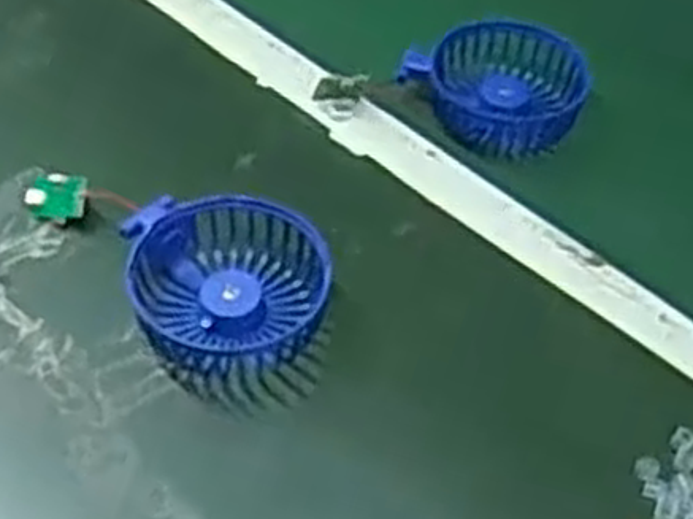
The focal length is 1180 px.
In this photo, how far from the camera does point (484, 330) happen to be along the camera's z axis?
1.761ft

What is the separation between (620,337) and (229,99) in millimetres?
245

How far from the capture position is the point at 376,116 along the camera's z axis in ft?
2.101

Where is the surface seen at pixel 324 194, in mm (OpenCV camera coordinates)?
(-11, -33, 596)

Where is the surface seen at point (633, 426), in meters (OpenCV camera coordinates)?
(0.123, 0.071, 0.503)

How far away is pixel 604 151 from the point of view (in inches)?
34.64

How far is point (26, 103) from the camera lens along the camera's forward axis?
2.070 ft

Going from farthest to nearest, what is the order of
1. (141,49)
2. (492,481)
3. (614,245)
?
(614,245), (141,49), (492,481)

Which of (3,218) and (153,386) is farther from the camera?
(3,218)

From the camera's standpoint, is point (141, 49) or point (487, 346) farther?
point (141, 49)

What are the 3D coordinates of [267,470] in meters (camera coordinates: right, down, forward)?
(-0.034, 0.089, 0.497)

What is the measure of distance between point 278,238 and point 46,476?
0.484 feet

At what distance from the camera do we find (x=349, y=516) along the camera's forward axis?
0.488 metres

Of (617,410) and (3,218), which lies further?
(3,218)

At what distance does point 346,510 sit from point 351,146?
20.8 cm

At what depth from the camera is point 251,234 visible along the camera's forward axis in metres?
0.543

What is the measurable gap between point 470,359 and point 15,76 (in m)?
0.298

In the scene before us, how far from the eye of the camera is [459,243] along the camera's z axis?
0.580 metres

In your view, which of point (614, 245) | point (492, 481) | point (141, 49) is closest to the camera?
point (492, 481)

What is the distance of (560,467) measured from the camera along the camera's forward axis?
492 mm

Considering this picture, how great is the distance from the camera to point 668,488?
1.589ft

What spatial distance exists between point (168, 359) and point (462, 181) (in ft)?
0.605

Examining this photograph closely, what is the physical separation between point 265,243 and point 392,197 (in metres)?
0.085
